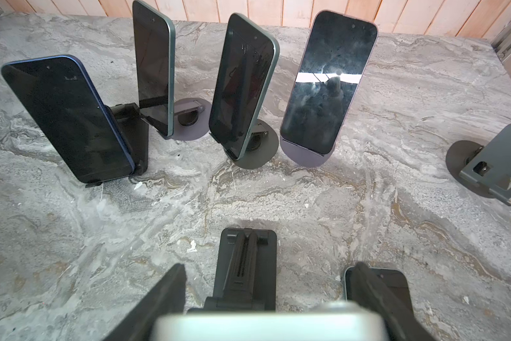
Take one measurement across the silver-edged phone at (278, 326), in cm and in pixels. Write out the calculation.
True span ≈ 6.7 cm
Edges: (154, 326), (385, 326)
Span in pixels = 385 - 154 = 231 px
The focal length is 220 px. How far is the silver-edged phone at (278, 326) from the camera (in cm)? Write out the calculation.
Depth = focal length × true span / span in pixels = 220 × 6.7 / 231 = 6.4 cm
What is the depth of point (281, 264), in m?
0.264
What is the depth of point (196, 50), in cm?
45.1
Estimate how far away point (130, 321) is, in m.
0.065
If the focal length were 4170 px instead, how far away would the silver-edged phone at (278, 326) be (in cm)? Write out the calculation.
Depth = focal length × true span / span in pixels = 4170 × 6.7 / 231 = 120.9 cm
